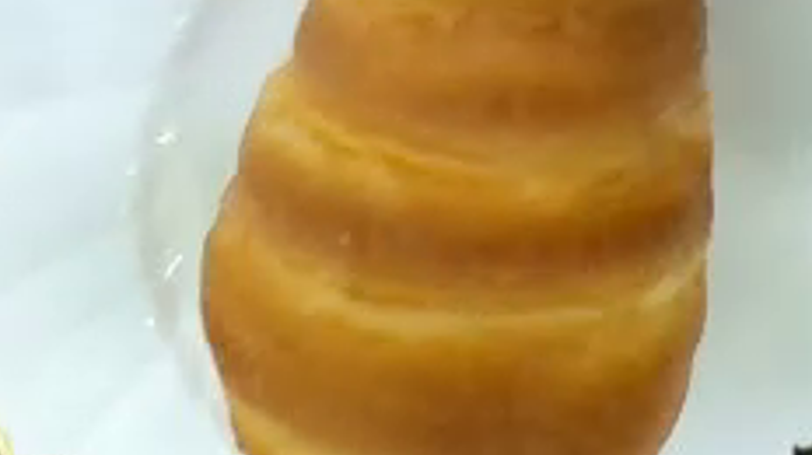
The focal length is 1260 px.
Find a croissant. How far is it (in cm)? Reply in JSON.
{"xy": [453, 285], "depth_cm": 14.8}
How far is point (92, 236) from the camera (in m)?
0.20
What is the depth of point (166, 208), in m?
0.19
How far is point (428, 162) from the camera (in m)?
0.15
